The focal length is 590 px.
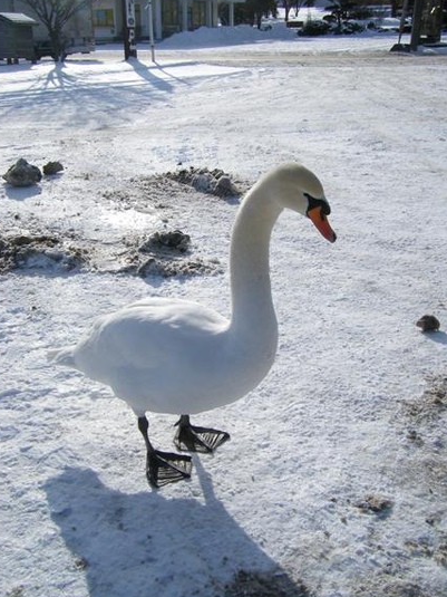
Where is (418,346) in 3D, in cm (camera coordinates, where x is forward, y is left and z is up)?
(360, -119, -29)

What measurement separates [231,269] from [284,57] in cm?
2253

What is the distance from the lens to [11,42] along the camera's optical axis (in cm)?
2429

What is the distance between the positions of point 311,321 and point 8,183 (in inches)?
175

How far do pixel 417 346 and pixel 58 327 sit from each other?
2.27 meters

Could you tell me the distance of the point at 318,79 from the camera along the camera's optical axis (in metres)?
15.0

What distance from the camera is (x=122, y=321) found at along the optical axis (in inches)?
101

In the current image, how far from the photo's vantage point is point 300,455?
272 cm

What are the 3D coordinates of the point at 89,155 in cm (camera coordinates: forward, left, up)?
(838, 191, 203)

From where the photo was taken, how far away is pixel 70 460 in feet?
8.91

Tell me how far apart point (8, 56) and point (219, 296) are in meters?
24.5

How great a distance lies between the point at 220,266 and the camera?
4689 millimetres

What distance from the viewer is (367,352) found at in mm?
3553

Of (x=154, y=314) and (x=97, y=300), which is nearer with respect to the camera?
(x=154, y=314)

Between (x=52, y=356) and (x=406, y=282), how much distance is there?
8.76 ft

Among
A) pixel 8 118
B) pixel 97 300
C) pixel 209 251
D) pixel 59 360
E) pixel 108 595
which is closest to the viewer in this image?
pixel 108 595

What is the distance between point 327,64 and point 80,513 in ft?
63.2

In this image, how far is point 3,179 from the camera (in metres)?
6.89

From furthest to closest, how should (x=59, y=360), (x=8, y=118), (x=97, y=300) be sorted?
(x=8, y=118), (x=97, y=300), (x=59, y=360)

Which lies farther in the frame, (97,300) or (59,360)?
(97,300)

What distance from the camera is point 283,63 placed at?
20025 mm

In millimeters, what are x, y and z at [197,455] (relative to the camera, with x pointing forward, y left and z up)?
(2816, 123, -753)
